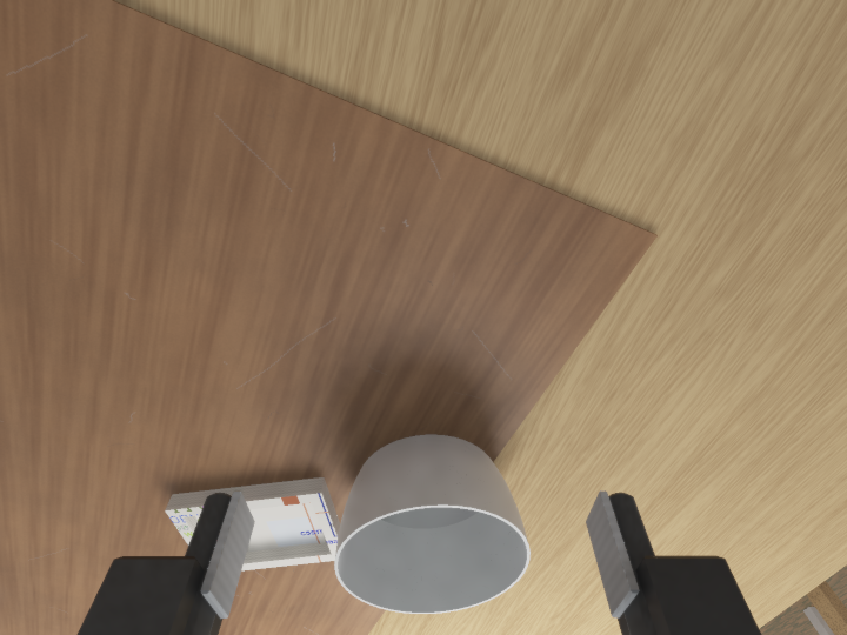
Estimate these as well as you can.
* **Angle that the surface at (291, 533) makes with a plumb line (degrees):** 90
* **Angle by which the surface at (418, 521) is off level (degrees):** 0
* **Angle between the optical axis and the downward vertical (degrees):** 33
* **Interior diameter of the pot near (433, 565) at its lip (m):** 0.099
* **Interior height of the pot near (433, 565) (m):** 0.048
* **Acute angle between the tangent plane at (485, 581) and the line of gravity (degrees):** 2
